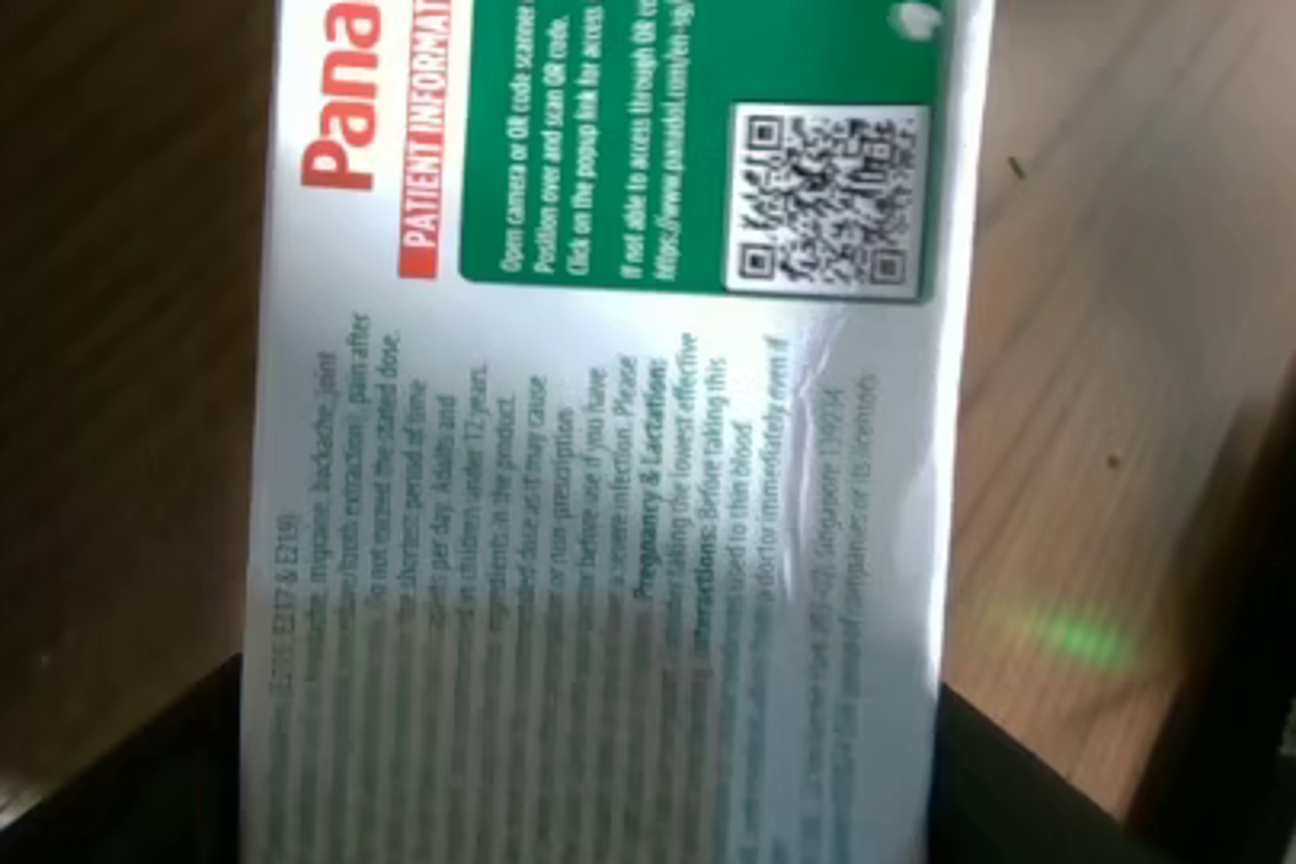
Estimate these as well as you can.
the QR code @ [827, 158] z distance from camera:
7 centimeters
